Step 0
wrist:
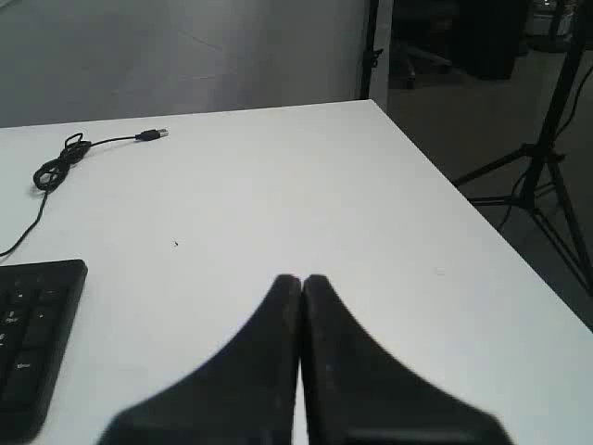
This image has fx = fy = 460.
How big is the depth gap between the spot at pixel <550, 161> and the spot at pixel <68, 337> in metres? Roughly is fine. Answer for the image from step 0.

0.9 m

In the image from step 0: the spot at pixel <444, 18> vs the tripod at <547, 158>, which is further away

The spot at pixel <444, 18>

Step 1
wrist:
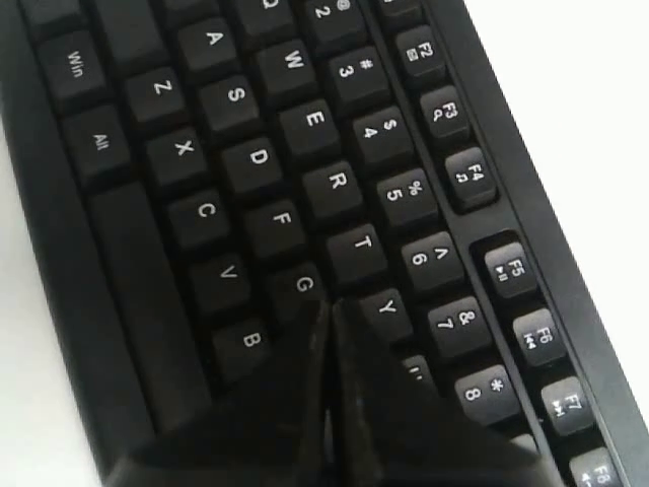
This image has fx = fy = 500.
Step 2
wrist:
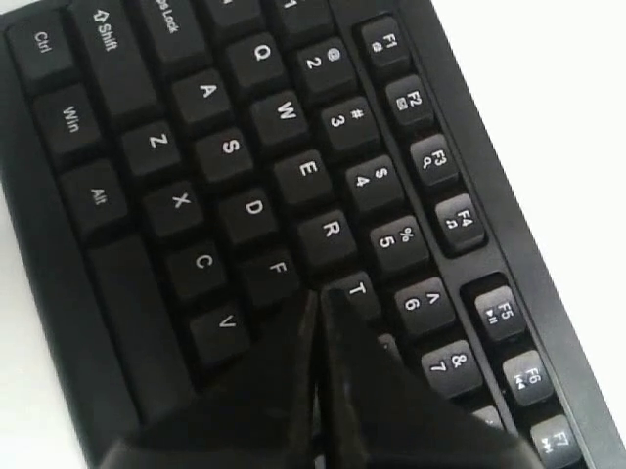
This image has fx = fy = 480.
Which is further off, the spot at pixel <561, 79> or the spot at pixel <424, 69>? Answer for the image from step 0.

The spot at pixel <424, 69>

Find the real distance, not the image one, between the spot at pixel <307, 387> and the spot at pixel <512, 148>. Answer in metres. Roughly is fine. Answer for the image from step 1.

0.1 m

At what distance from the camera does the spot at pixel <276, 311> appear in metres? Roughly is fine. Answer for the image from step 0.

0.1 m

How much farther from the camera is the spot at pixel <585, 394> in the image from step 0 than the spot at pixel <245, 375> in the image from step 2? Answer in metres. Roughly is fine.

0.2 m

